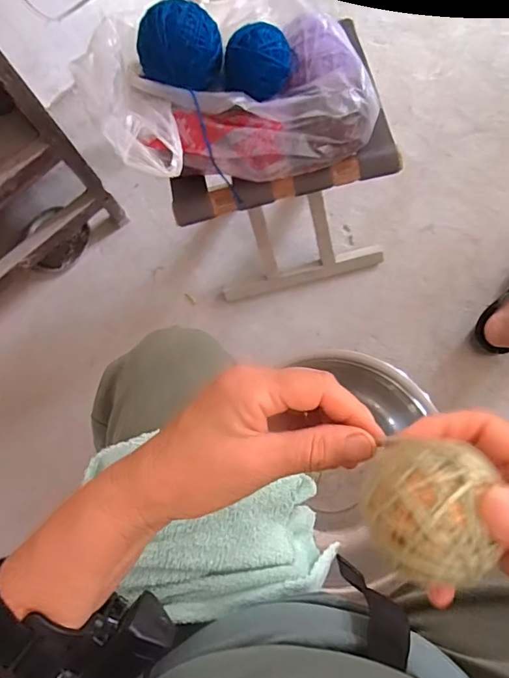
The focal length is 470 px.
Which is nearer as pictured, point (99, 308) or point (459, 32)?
point (99, 308)

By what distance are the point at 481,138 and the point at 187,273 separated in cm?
64.5

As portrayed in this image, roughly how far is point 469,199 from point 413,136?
17.7 centimetres

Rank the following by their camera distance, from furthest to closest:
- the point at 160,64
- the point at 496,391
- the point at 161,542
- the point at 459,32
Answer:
the point at 459,32 > the point at 496,391 > the point at 160,64 > the point at 161,542

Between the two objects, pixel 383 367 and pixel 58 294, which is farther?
pixel 58 294

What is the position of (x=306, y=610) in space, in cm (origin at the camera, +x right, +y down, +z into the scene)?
(3.8, 19.8, 34.2)

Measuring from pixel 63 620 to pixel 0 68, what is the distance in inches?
24.87

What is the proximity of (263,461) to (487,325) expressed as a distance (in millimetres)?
652

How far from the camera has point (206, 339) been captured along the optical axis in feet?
1.50

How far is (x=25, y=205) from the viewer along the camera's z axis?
3.235 feet

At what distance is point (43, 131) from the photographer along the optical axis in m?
0.68

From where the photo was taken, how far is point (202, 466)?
225mm

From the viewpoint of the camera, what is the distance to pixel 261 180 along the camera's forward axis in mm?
569

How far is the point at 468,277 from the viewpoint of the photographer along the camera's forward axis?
2.751 ft

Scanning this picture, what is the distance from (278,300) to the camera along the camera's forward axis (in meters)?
0.86

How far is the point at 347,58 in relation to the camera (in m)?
0.56

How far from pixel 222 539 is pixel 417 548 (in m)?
0.21

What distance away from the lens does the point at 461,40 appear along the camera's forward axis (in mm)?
1032

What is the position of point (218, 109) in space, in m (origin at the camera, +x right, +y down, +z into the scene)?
(-0.042, -0.265, 0.542)

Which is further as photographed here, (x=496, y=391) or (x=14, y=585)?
(x=496, y=391)

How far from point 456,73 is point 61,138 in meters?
0.82

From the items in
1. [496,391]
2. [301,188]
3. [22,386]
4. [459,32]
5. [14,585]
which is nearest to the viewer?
[14,585]

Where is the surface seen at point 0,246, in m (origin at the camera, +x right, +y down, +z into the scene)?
(-0.530, -0.192, 0.980)
